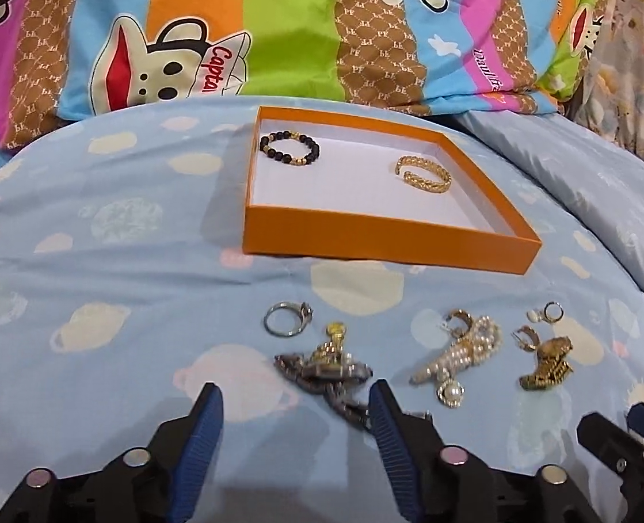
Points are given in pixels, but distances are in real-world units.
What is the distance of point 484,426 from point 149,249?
8.19 inches

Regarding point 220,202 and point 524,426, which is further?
point 220,202

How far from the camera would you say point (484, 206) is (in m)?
0.296

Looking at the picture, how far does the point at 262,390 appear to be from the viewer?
141 millimetres

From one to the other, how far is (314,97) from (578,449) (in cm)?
48.0

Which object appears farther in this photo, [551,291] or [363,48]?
[363,48]

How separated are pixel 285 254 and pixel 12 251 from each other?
0.620ft

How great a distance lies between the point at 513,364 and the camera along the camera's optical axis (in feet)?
0.571

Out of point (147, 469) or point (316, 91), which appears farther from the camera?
point (316, 91)

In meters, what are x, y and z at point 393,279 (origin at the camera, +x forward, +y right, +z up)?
(0.207, 0.043, -0.010)

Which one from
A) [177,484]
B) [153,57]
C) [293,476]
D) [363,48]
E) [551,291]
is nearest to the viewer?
[177,484]

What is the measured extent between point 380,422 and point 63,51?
22.33 inches

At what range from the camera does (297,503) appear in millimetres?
108

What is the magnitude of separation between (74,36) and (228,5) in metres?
0.218

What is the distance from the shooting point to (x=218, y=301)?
0.174m

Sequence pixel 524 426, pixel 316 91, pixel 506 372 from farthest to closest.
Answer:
pixel 316 91 → pixel 506 372 → pixel 524 426

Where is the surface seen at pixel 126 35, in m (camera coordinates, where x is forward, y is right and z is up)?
(0.330, -0.235, 0.295)

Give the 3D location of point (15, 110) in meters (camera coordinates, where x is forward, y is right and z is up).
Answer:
(0.314, -0.410, 0.225)

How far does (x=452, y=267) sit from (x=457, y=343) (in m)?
0.075

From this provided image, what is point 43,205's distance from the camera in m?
0.210

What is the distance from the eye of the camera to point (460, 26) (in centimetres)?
53.6

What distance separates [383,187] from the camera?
11.86 inches

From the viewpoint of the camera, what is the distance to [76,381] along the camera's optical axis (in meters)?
0.122
